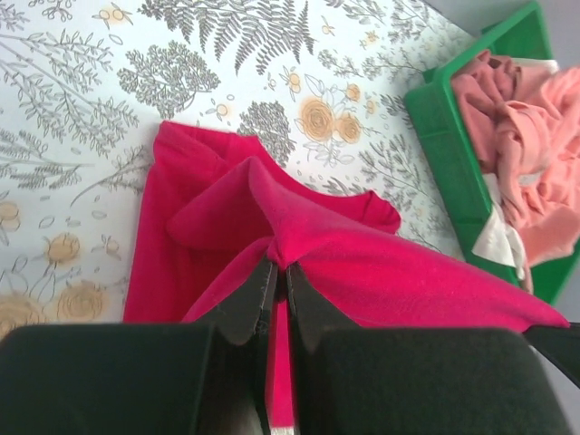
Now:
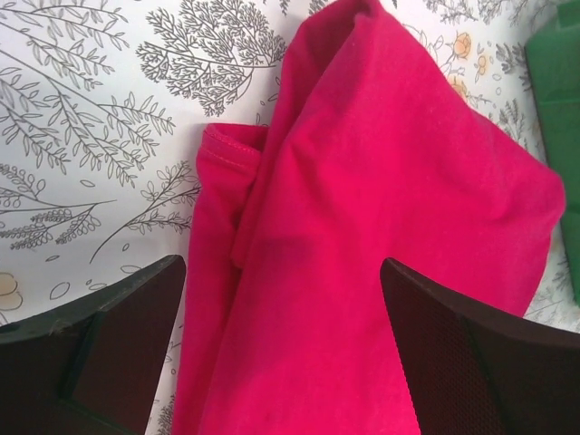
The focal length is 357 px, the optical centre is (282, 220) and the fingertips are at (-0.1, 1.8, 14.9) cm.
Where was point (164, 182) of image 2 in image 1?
[128, 157]
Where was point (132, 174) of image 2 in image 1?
[107, 149]
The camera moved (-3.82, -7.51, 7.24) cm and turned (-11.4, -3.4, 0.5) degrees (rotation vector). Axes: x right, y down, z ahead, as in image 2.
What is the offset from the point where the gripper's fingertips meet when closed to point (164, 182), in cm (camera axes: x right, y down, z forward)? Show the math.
Same point in image 1: (128, 157)
Lens distortion: small
Corrected for the turn = (128, 157) rotated by (11.4, 3.4, -0.5) degrees = (144, 84)
Shift in y = 84 − 182 = -98 px
Pixels from centre = 84 − 220 = -136 px
Depth = (focal length × move down − pixels from centre × move ahead) ÷ shift = (357 × (-7.51) − (-136) × 7.24) ÷ (-98) = (-2681.07 − (-984.64)) ÷ (-98) = -1696.43 ÷ (-98) = 17.3 cm
Right of the camera = (x − centre x) × depth ÷ focal length = (164 − 282) × 17.3 ÷ 357 = -5.7 cm
Down from the camera = (y − centre y) × depth ÷ focal length = (182 − 220) × 17.3 ÷ 357 = -1.8 cm
From the fingertips = (right, down, depth) − fingertips = (-5.7, -1.8, 17.3) − (-0.1, 1.8, 14.9) = (-5.6, -3.6, 2.4) cm
Would closing now pinch that exact spot? no
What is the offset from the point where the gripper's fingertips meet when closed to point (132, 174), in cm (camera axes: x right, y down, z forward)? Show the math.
Same point in image 1: (107, 149)
Lens distortion: small
Corrected for the turn = (107, 149) rotated by (11.4, 3.4, -0.5) degrees = (122, 76)
Shift in y = 76 − 174 = -98 px
Pixels from centre = 76 − 220 = -144 px
Depth = (focal length × move down − pixels from centre × move ahead) ÷ shift = (357 × (-7.51) − (-144) × 7.24) ÷ (-98) = (-2681.07 − (-1042.56)) ÷ (-98) = -1638.51 ÷ (-98) = 16.7 cm
Right of the camera = (x − centre x) × depth ÷ focal length = (132 − 282) × 16.7 ÷ 357 = -7.0 cm
Down from the camera = (y − centre y) × depth ÷ focal length = (174 − 220) × 16.7 ÷ 357 = -2.2 cm
From the fingertips = (right, down, depth) − fingertips = (-7.0, -2.2, 16.7) − (-0.1, 1.8, 14.9) = (-6.9, -4.0, 1.8) cm
Would closing now pinch that exact spot? no
